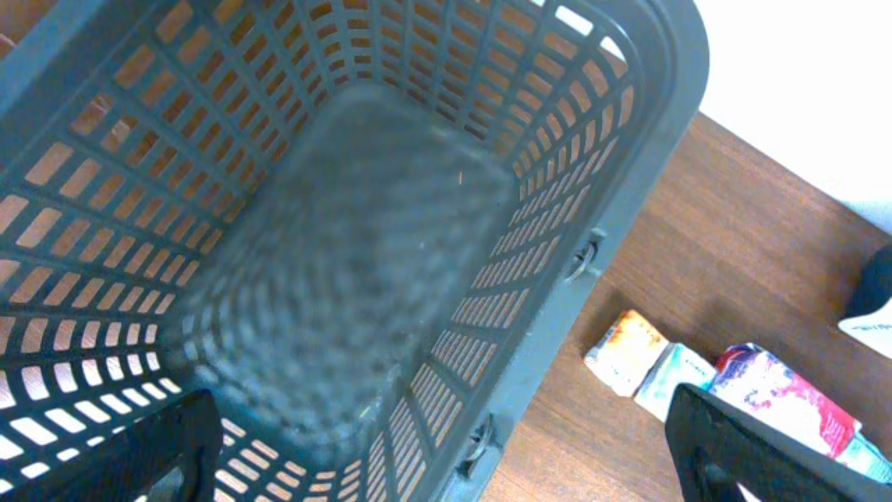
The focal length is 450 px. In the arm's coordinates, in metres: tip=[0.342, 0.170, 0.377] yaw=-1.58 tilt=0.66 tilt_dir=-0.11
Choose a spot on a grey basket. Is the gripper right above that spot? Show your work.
Grey basket: at (326, 186)
Spot straight below the gripper: (415, 358)
Gap right in the image ~ -0.097 m
Gap up in the image ~ 0.173 m
Image right, in the arm's axes = (cos(yaw), sin(yaw)) = (cos(-1.58), sin(-1.58)) = (-0.009, -1.000)
Image up, in the arm's axes = (-sin(yaw), cos(yaw)) = (1.000, -0.009)
Move = gap right * image right + gap up * image up = -0.097 * (-0.009, -1.000) + 0.173 * (1.000, -0.009) = (0.174, 0.095) m
Target = tip + move = (0.342, 0.170) + (0.174, 0.095) = (0.516, 0.265) m
Distance to move = sqrt(0.174**2 + 0.095**2) = 0.198 m
Lined up (within 0.02 m)? 0.198 >= 0.02, so no
